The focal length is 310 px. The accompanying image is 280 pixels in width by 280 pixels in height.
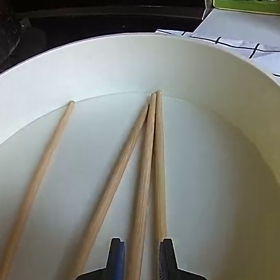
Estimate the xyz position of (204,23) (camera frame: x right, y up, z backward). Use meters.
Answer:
(0.090, 0.167, -0.414)

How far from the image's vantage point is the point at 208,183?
0.661ft

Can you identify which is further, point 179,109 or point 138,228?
point 179,109

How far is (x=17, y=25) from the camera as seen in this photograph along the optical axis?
13.62 inches

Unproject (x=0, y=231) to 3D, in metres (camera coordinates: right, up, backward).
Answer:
(-0.104, -0.066, -0.207)

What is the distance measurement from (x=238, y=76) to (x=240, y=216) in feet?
0.310

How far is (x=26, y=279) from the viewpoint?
17.7 centimetres

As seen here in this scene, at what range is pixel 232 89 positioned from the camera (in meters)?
0.216

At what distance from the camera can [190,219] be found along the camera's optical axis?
186 mm

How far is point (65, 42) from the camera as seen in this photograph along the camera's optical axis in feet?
1.519

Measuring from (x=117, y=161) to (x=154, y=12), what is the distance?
0.322m

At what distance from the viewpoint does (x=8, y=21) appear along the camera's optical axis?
1.055ft

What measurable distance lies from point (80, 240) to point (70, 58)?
0.516ft

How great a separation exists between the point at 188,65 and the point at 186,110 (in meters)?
0.037

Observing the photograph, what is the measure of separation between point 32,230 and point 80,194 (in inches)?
1.71

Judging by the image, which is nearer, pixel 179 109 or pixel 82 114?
pixel 179 109

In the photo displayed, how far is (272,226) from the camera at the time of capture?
0.171m

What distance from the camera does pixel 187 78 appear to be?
0.245 metres

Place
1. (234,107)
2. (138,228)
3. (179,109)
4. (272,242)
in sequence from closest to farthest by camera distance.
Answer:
(272,242), (138,228), (234,107), (179,109)

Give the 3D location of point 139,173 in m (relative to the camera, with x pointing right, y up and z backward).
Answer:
(0.000, -0.024, -0.216)

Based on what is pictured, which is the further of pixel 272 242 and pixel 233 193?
pixel 233 193

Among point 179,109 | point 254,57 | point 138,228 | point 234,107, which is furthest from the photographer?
point 254,57

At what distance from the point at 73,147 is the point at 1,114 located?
0.081 m
